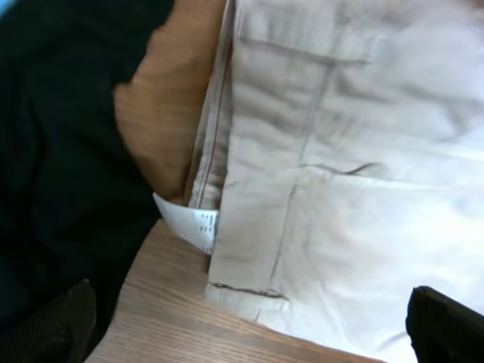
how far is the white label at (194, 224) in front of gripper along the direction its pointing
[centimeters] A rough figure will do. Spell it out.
Thirteen centimetres
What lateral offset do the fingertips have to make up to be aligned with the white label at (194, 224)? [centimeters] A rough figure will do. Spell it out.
Four centimetres left
